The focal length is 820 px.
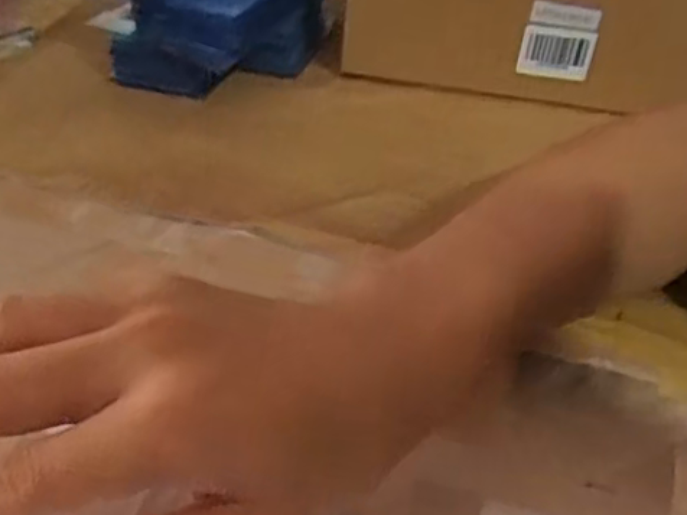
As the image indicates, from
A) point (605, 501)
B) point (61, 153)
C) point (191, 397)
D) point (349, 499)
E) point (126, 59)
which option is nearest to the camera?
point (191, 397)

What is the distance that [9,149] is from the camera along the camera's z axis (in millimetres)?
474

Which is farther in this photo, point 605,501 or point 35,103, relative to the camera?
point 35,103

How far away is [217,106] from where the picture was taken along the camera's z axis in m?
0.514

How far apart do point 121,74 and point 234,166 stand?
0.454ft

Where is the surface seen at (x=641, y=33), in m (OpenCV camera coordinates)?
(0.171, -0.129, 0.508)

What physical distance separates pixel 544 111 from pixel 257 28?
0.627 feet

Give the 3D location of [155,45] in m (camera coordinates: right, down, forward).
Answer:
(-0.121, -0.136, 0.523)

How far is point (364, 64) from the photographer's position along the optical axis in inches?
22.15

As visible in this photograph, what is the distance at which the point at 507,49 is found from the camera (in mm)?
533

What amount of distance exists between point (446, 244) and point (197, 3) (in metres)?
0.269

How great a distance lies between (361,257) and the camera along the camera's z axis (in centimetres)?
40.8

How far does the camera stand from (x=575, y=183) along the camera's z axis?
33.3 centimetres

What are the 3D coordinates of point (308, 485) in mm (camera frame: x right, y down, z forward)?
(-10, 62, 222)

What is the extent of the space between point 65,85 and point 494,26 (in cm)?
28.0

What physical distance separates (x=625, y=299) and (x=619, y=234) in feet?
0.230

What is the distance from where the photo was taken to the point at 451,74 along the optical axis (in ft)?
1.809

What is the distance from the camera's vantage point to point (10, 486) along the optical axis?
0.636ft

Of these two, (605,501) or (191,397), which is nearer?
(191,397)

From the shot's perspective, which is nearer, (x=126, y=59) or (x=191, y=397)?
(x=191, y=397)

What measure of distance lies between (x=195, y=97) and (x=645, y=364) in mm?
313

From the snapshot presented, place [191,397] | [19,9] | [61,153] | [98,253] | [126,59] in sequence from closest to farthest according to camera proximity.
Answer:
[191,397] < [98,253] < [61,153] < [126,59] < [19,9]

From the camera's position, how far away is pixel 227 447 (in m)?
0.202
